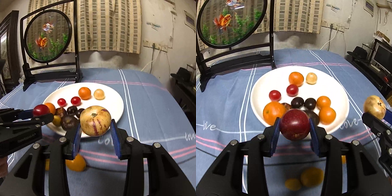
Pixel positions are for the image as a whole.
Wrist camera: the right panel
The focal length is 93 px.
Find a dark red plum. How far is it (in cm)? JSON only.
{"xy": [294, 126], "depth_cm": 9.3}
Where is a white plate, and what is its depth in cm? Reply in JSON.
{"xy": [342, 93], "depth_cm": 23.8}
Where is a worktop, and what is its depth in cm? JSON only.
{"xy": [219, 96], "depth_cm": 22.8}
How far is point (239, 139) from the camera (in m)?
0.16
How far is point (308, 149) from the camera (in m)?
0.16
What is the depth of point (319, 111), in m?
0.19
